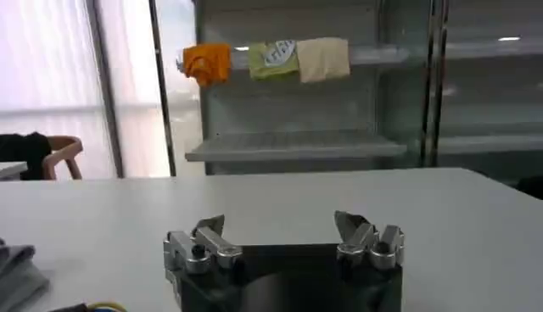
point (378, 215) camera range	15.5 inches
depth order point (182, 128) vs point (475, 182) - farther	point (182, 128)
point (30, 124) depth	74.0 inches
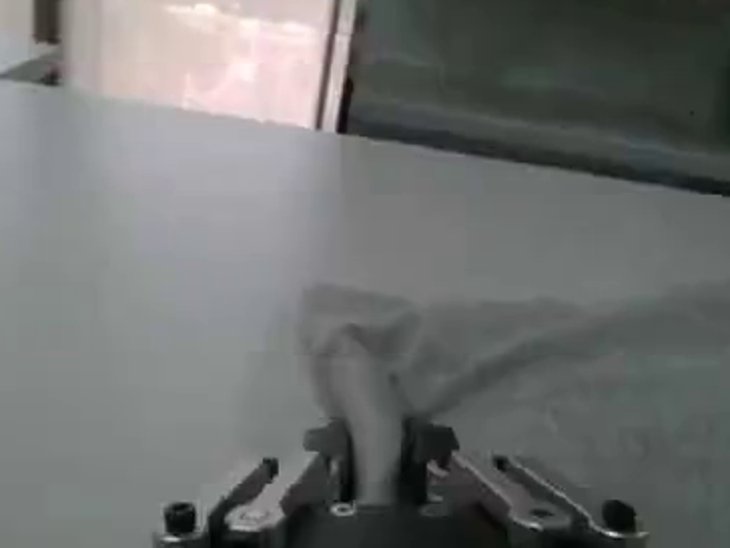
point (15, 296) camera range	10.4 inches
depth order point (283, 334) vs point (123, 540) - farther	point (283, 334)
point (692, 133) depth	48.5 inches
